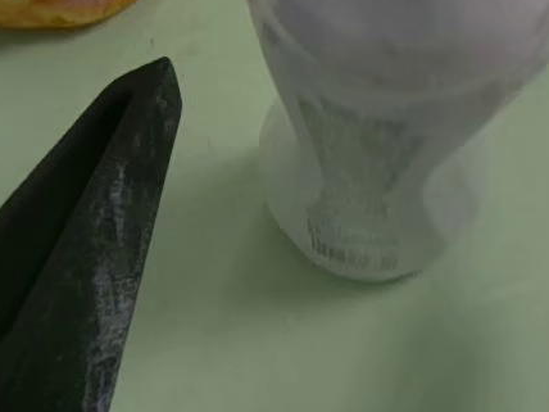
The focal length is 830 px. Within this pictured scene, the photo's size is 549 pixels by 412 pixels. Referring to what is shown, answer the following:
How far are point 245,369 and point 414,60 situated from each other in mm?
119

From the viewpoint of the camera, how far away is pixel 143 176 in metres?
0.11

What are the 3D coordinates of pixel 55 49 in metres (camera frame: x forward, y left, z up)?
(0.221, 0.055, 0.041)

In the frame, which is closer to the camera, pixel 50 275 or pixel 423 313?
pixel 50 275

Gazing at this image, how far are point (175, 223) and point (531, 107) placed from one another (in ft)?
0.31

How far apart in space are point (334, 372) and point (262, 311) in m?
0.02

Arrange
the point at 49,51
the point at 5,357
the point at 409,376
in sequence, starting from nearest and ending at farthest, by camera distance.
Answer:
1. the point at 5,357
2. the point at 409,376
3. the point at 49,51

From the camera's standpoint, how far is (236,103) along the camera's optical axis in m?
0.21

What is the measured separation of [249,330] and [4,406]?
0.12 meters

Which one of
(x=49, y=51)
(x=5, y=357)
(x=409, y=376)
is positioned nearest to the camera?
(x=5, y=357)

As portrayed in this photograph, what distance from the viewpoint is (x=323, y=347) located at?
0.640 ft

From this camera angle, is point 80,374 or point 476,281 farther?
point 476,281

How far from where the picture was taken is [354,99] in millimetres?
100

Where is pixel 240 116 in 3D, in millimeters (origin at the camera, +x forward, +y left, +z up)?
(213, 8, 23)

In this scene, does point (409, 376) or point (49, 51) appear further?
point (49, 51)

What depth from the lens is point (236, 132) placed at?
0.21m

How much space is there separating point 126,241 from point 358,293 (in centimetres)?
10.3

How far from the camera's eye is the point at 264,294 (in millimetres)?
199

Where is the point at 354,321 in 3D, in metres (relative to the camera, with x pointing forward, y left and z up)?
(0.196, -0.019, -0.027)

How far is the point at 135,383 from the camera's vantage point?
0.643 feet

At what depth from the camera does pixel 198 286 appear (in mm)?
201

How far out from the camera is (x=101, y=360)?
0.10 meters
